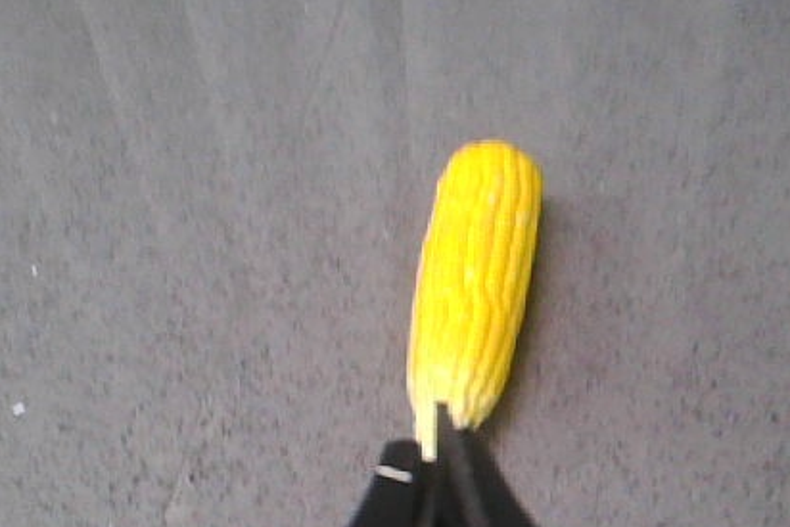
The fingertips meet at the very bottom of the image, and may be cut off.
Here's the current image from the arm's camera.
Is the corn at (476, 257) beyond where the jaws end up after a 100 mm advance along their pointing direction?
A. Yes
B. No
A
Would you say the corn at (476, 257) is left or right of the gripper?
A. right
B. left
A
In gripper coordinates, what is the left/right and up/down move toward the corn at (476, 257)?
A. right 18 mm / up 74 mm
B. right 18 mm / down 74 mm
B
